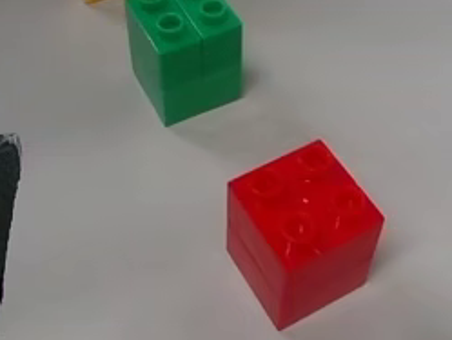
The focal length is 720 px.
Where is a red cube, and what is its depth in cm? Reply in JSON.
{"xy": [304, 224], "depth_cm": 18.4}
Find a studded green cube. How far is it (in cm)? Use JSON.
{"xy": [186, 30], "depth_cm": 23.4}
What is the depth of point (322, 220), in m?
0.186
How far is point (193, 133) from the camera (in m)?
0.248
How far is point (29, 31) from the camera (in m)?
0.284
